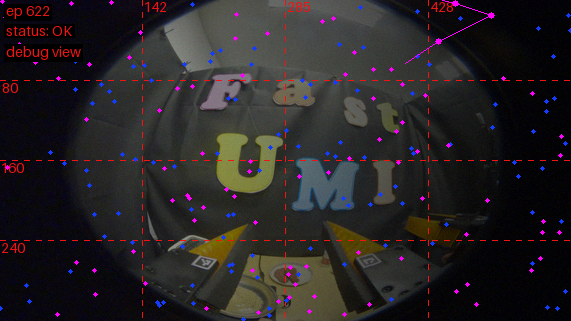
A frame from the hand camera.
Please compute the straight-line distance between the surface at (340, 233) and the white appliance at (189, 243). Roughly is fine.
~683 millimetres.
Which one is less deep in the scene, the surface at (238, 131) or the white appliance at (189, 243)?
The white appliance at (189, 243).
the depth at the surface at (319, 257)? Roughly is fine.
~649 millimetres.
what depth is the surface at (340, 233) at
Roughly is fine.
~107 millimetres.
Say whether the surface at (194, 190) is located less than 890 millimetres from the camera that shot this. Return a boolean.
True
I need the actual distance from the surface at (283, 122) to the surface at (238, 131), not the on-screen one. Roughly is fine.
~255 millimetres.
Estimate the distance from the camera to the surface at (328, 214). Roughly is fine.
~684 millimetres.
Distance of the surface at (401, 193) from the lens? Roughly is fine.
~700 millimetres.
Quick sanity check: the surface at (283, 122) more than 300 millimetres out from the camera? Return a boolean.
True
